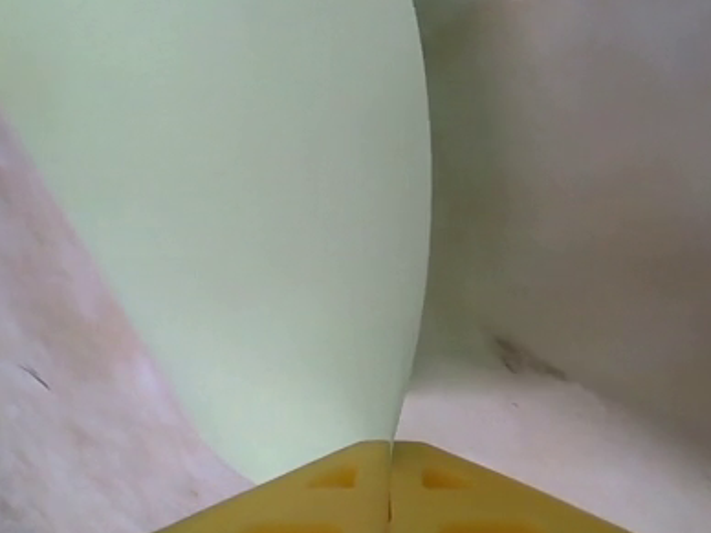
Give me the depth of point <382, 489>.
7.8 centimeters
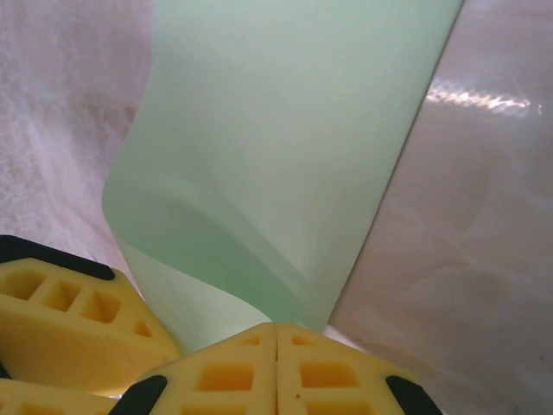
Give me the depth of point <105, 191>.
17.4 centimeters
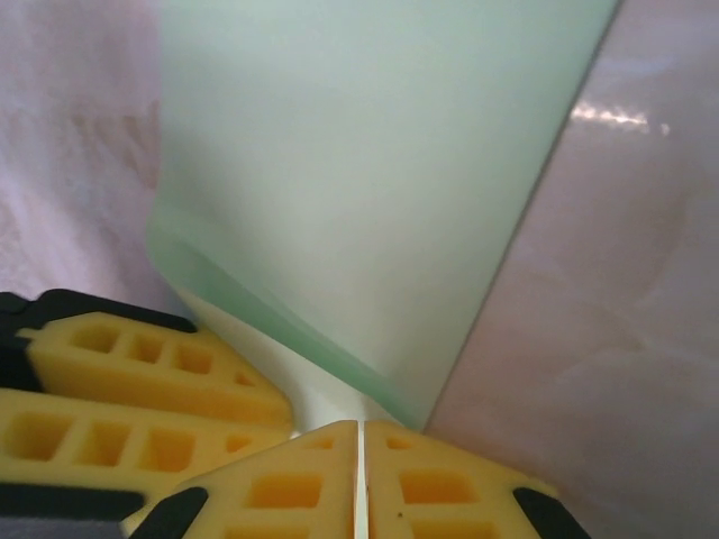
Give me the depth of point <120, 243>.
15.0 centimeters
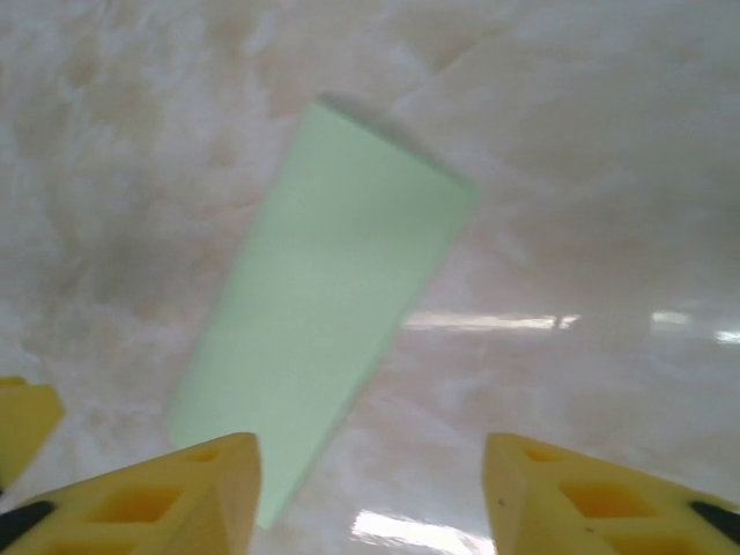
Give me the depth of point <547, 325>.
17.3 centimeters
